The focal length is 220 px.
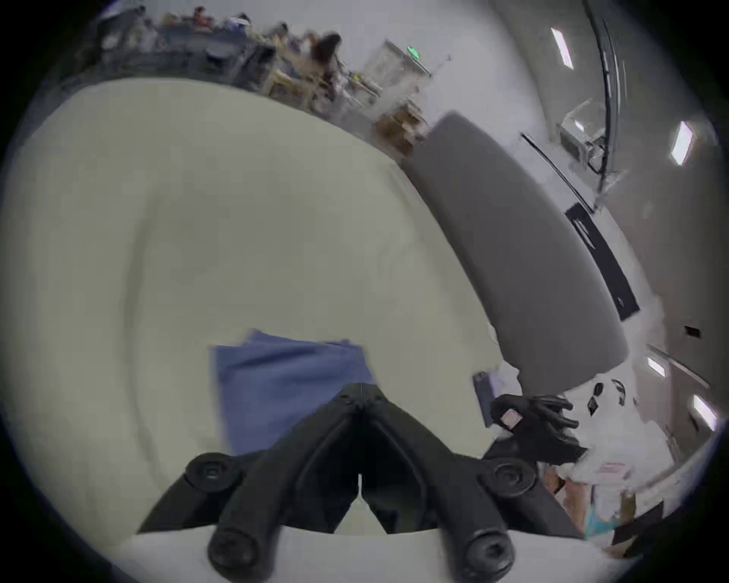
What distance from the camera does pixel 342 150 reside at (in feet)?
2.74

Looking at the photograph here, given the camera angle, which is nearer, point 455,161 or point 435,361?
point 435,361

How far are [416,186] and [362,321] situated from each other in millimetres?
1040

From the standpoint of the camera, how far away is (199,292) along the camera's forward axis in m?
0.24

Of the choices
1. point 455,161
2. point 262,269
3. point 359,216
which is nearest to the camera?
point 262,269

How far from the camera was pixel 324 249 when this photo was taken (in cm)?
43.9

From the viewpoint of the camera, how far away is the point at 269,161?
1.569 ft

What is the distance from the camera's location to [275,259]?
1.154 ft

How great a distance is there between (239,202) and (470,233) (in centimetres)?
90.9

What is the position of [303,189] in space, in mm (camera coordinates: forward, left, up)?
(503, 158, 267)

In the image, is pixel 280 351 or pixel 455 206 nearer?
pixel 280 351

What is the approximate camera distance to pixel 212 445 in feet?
0.54

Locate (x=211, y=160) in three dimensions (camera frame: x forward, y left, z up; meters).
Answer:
(0.354, 0.353, 0.306)

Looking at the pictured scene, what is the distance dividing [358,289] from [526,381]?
0.78 metres

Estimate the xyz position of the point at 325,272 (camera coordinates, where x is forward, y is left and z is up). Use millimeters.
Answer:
(409, 74, 38)

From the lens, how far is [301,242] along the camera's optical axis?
409 millimetres

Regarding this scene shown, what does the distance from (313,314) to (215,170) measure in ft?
1.28

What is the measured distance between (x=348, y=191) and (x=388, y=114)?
6.30m

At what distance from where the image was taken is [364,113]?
4607 mm

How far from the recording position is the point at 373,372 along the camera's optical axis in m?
0.36

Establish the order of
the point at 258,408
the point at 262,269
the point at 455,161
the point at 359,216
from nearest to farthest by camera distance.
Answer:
the point at 258,408 < the point at 262,269 < the point at 359,216 < the point at 455,161

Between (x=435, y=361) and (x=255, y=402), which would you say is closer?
(x=255, y=402)

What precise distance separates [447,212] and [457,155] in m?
0.34
